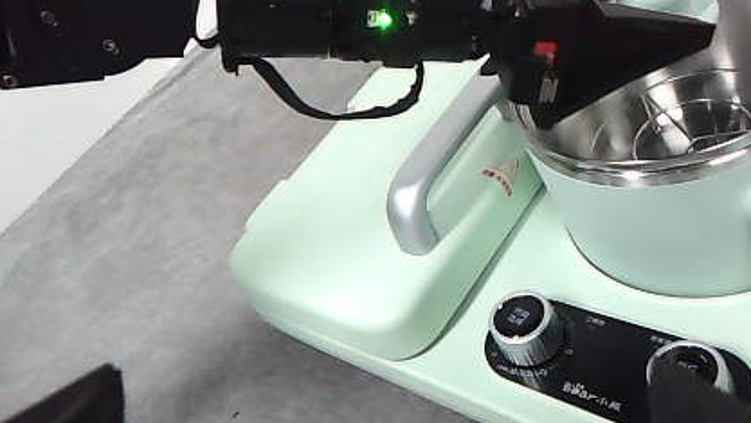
- the knob near <528, 332> aperture needed: 0.03 metres.
